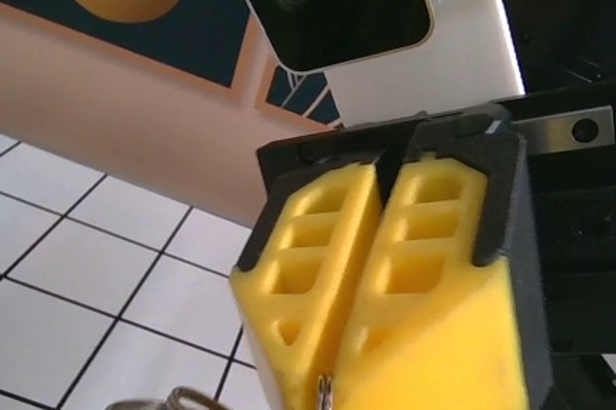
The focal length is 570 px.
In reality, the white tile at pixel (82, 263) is 9.5 cm wide.
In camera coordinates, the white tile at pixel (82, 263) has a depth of 50.4 cm.
